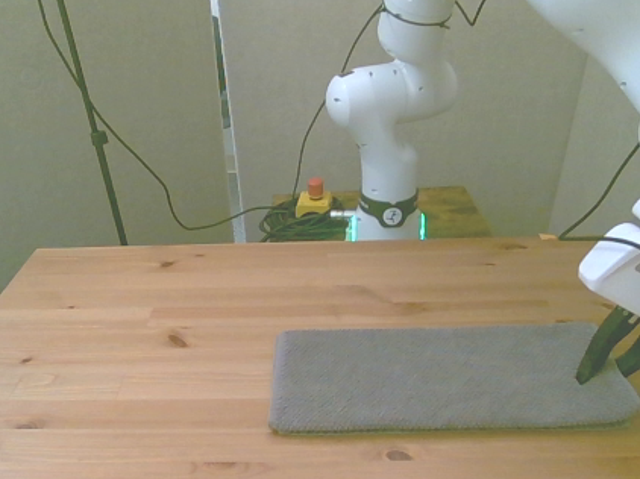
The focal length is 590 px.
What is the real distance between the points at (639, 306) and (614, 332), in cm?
3.8
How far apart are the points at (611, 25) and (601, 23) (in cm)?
1.4
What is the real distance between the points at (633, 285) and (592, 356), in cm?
9.7
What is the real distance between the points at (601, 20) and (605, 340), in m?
0.358
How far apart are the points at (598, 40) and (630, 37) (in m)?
0.035
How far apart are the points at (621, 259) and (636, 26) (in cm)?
29.8
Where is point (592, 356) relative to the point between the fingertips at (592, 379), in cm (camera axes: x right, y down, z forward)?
-1.0, -2.8, -2.0
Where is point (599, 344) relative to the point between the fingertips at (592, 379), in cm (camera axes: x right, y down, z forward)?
-0.5, -4.2, -2.7
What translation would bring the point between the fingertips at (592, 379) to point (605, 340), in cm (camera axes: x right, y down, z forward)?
-0.2, -4.8, -3.4
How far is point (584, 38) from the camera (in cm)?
68.3
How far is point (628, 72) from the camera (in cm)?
69.3
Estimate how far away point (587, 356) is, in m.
0.651
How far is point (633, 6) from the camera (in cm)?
65.3
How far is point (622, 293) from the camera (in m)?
0.591
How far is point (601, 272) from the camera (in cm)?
57.9
